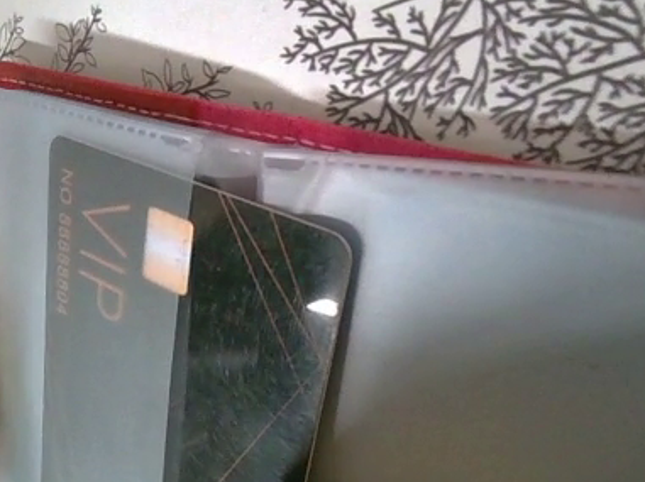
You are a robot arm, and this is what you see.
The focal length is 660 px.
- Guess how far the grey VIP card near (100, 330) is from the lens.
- 10.7cm
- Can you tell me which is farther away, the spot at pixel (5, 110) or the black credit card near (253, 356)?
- The spot at pixel (5, 110)
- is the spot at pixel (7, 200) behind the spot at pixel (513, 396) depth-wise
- Yes
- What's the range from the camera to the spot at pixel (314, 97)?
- 9.0cm
